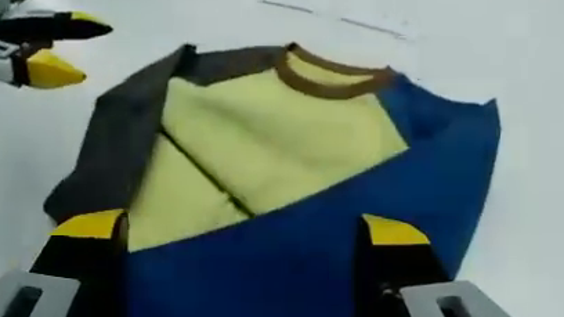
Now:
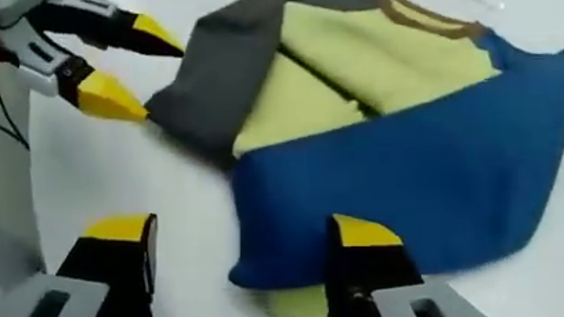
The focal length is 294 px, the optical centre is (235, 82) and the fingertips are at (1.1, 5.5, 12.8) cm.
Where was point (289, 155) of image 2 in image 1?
[159, 263]
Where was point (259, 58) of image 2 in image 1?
[141, 146]
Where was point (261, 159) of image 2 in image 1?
[138, 265]
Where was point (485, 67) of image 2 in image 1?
[388, 137]
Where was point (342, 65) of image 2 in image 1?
[220, 153]
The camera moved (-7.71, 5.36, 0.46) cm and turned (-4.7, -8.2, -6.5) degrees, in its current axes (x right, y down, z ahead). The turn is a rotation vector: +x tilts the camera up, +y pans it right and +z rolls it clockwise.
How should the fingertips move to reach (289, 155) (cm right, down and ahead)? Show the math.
Same point in image 1: (159, 263)
Lens distortion: too large to triangulate
Estimated depth ≈ 16.6 cm
Right of the camera ≈ 3.2 cm
Down from the camera ≈ 4.3 cm
Offset = (right, down, depth) - fingertips = (3.2, 4.3, 16.6) - (1.1, 5.5, 12.8) = (2.1, -1.2, 3.8) cm
Is that point where the fingertips would close? no
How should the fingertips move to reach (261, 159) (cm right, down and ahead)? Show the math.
Same point in image 1: (138, 265)
Lens distortion: too large to triangulate
Estimated depth ≈ 17.1 cm
Right of the camera = (x - centre x) · depth / focal length = (261 - 235) · 17.1 / 294 = 1.5 cm
Down from the camera = (y - centre y) · depth / focal length = (159 - 82) · 17.1 / 294 = 4.5 cm
Offset = (right, down, depth) - fingertips = (1.5, 4.5, 17.1) - (1.1, 5.5, 12.8) = (0.4, -1.0, 4.3) cm
Is that point where the fingertips would close? no
